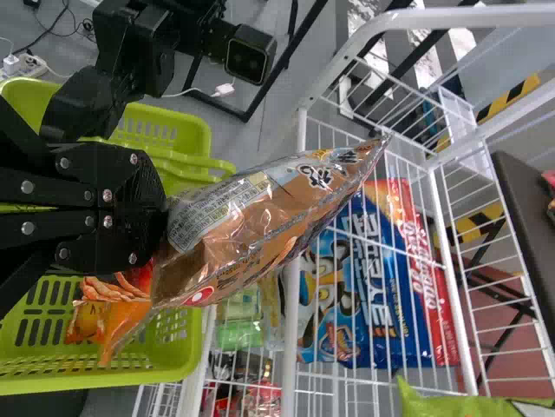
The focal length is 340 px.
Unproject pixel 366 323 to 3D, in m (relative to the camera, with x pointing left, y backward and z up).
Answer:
(-0.112, -0.451, -0.155)

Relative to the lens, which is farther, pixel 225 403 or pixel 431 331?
pixel 225 403

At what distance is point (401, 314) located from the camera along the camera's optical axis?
447 mm

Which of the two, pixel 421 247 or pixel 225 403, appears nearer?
pixel 421 247

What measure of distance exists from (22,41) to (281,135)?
1.40 m

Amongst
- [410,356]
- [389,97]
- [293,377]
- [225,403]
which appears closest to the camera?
[293,377]

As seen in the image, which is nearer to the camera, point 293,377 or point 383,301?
point 293,377

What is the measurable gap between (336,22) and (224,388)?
2.73 m

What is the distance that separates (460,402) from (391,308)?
0.458 ft

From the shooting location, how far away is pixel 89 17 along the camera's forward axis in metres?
1.51

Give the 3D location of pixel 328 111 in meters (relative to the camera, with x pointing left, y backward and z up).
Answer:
(-0.294, -2.151, 0.598)

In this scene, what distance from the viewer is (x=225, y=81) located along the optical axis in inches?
69.85

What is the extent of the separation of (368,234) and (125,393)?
930 mm

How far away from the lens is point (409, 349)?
43.2cm

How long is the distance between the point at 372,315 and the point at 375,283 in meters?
0.04

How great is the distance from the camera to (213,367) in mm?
771

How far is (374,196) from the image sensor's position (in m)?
0.52

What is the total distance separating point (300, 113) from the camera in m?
0.47

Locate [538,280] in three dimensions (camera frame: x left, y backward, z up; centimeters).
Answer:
(-73.4, -96.4, -21.0)

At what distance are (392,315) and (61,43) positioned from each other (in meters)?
1.62

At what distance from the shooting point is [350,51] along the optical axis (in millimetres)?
391

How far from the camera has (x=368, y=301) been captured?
45.9 centimetres

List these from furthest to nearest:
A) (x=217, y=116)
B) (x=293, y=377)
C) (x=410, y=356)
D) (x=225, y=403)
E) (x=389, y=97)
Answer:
1. (x=389, y=97)
2. (x=217, y=116)
3. (x=225, y=403)
4. (x=410, y=356)
5. (x=293, y=377)
